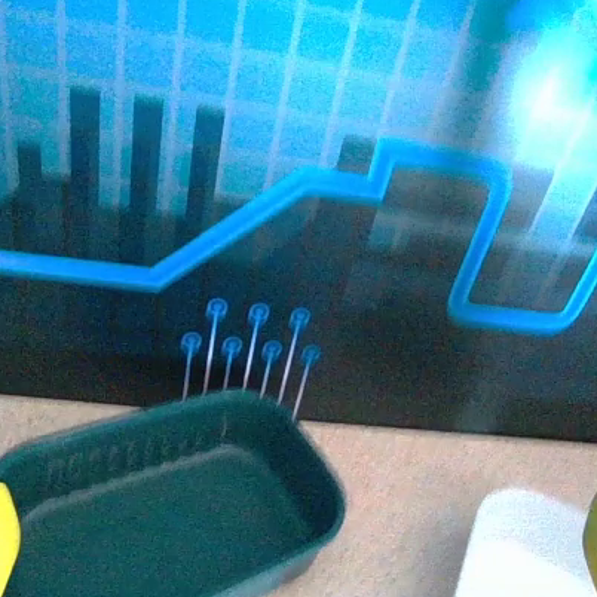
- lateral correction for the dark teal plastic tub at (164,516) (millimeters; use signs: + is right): -108
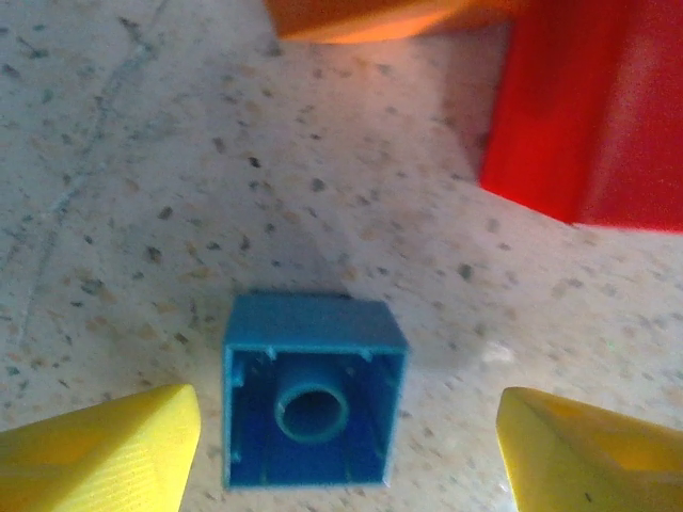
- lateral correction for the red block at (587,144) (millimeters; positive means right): 33
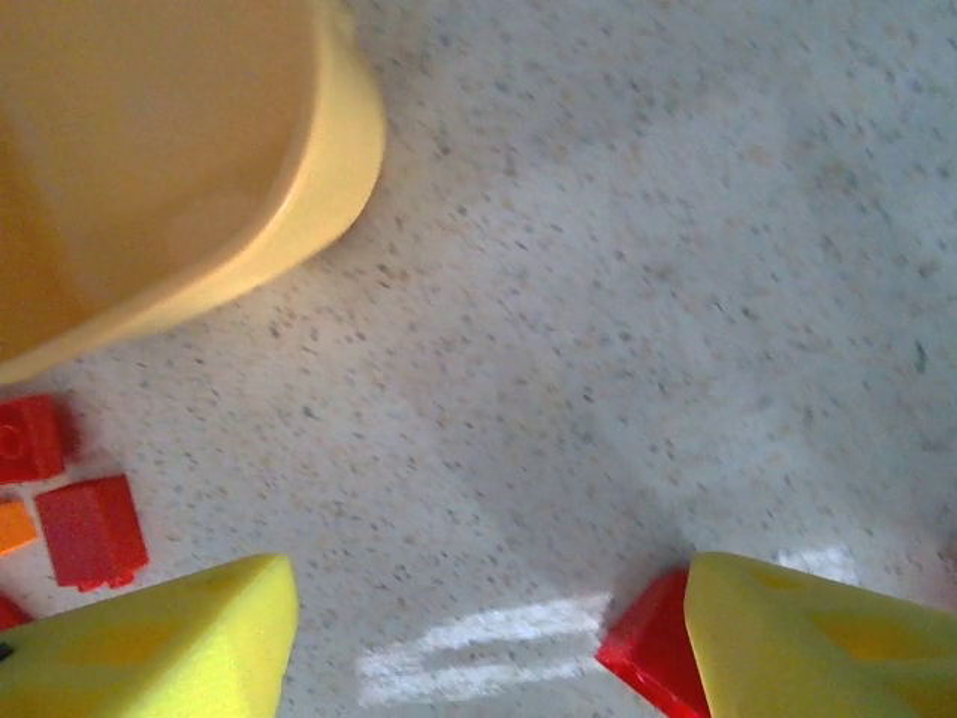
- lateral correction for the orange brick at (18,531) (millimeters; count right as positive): -194
